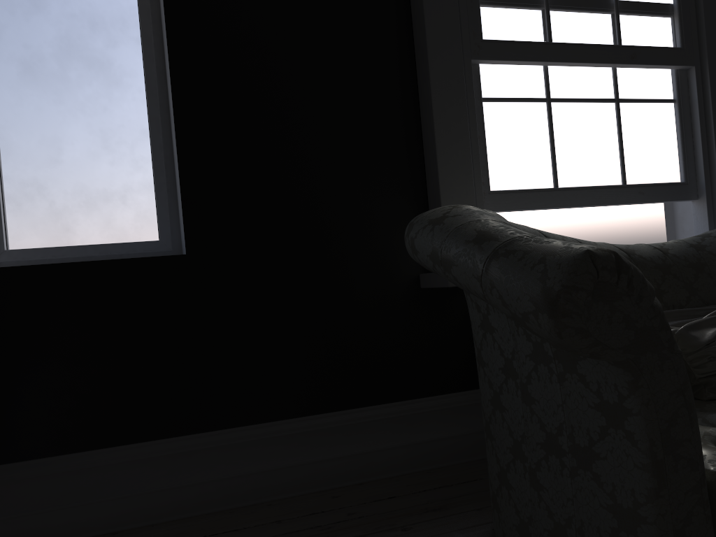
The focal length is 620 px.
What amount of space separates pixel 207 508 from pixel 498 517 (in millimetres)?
1234

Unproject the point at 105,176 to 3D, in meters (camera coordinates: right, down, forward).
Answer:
(-1.15, -0.48, 2.84)

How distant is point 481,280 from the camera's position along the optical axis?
1.46 m

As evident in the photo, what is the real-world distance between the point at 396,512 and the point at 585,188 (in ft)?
6.18

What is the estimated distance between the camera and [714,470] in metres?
1.39

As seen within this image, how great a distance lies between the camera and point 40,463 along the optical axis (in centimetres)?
241

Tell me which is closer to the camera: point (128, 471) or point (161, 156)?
point (128, 471)

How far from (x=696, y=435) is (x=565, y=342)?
0.37 metres

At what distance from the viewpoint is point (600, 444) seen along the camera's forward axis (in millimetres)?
1439

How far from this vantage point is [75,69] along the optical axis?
9.21 ft

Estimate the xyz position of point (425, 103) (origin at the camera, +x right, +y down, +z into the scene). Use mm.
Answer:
(315, -827, 2895)

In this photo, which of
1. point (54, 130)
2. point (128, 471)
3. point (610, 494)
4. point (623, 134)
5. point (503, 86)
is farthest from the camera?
point (623, 134)

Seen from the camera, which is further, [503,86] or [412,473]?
[503,86]

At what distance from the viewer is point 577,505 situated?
1.54m

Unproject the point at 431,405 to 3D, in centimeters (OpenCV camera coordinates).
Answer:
(35, 59, 292)

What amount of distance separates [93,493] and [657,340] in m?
2.16

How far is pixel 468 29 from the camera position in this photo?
9.62 feet

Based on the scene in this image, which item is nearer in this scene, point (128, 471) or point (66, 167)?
point (128, 471)

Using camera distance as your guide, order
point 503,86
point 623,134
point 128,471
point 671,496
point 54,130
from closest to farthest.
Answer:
point 671,496 → point 128,471 → point 54,130 → point 503,86 → point 623,134

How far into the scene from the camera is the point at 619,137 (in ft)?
10.8

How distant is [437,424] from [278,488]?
79 centimetres

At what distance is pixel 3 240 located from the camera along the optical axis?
8.74 ft

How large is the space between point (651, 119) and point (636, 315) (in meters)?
2.49
